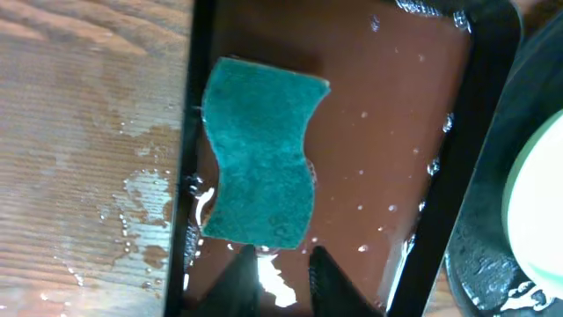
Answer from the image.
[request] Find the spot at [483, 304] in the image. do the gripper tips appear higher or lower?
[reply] higher
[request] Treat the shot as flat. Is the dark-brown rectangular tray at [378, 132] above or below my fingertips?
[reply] above
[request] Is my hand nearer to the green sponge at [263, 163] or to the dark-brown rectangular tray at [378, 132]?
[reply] the green sponge
